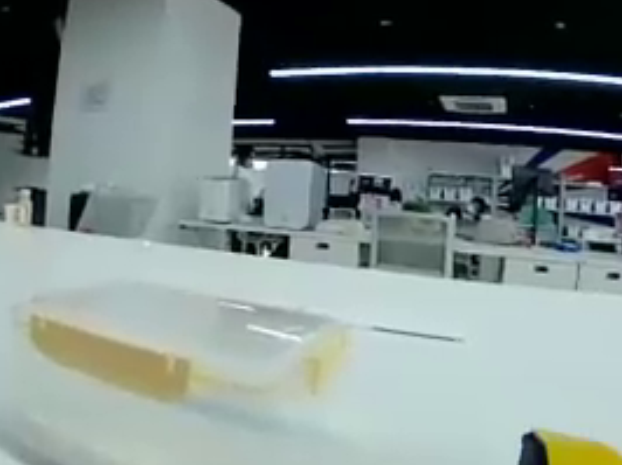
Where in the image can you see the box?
(176, 344)

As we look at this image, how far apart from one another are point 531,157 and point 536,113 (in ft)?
1.84

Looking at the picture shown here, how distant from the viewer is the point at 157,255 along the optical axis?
120.6 centimetres

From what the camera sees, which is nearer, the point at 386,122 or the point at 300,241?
the point at 300,241

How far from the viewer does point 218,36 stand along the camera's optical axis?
387.3 centimetres

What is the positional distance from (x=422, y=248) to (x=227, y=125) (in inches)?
86.75

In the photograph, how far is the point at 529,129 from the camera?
5.71 metres

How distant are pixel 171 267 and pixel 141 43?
278.5 centimetres

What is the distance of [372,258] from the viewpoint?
105.37 inches

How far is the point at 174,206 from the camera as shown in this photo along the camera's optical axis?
3.35 meters

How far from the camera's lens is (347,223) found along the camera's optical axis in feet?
10.21

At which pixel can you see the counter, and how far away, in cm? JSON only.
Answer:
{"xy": [618, 382], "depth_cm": 44.3}

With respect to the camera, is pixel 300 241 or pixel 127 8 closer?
pixel 300 241

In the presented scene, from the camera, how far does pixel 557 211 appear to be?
5.76 m

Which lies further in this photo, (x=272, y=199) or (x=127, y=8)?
(x=127, y=8)

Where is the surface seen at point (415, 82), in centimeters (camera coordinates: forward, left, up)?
(543.6, -124.3, 170.1)

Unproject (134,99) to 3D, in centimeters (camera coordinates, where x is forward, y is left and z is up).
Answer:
(322.9, 122.4, 95.1)

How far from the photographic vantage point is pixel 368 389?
1.390 feet

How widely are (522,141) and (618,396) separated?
608.0 cm
